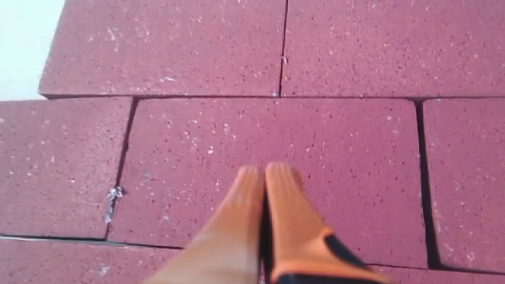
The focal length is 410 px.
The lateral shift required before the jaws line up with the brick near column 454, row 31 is 5.9 inches right.
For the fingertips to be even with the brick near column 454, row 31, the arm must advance 8.8 inches.
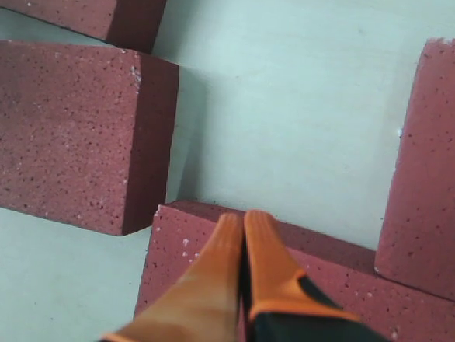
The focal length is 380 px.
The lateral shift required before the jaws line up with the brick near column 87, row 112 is 4.0 inches left.
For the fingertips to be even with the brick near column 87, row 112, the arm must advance 5.5 inches.
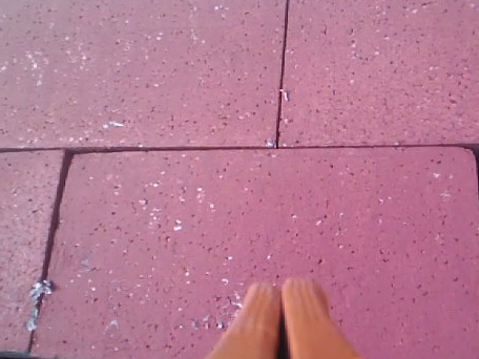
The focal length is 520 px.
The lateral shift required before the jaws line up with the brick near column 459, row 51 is 3.9 inches right.
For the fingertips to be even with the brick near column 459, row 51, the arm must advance 7.6 inches.
